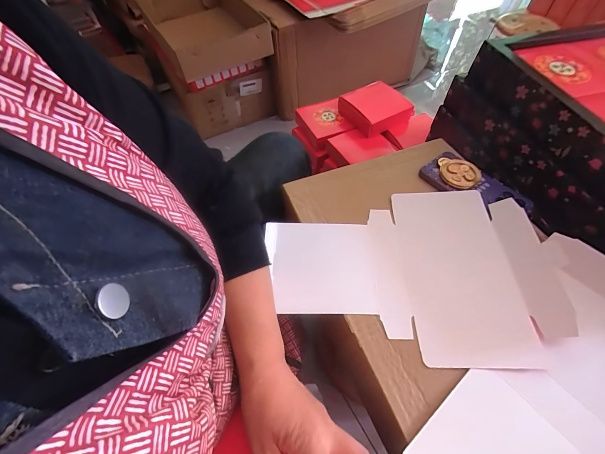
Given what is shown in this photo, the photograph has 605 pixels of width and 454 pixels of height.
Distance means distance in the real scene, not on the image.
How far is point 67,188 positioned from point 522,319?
42.4 cm

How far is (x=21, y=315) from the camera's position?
106 mm

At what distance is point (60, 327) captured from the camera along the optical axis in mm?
112

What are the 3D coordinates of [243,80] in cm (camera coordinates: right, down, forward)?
(-23.0, -56.8, 110.4)

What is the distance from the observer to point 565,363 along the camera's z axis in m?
0.294

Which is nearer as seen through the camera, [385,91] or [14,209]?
[14,209]

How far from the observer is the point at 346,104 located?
28.50 inches

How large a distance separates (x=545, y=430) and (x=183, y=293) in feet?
1.180

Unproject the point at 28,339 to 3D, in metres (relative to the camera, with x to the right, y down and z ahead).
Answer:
(-0.104, 0.043, 0.108)

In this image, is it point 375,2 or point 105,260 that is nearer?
point 105,260

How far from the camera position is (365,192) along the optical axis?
432 millimetres

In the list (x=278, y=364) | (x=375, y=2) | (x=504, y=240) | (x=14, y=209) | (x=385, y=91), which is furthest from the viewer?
(x=375, y=2)

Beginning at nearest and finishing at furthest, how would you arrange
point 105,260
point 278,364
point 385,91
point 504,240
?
point 105,260, point 278,364, point 504,240, point 385,91

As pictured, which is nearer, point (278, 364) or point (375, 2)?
point (278, 364)

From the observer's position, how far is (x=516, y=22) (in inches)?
50.41

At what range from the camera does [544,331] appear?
312mm

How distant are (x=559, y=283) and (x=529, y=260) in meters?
0.038

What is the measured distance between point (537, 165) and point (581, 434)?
333mm

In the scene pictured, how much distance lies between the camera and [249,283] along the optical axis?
0.911 ft

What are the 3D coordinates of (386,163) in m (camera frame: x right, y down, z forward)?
(0.141, -0.106, 0.480)

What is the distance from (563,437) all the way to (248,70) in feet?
3.998

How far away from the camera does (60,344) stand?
0.353 feet

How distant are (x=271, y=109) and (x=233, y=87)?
20.0 centimetres
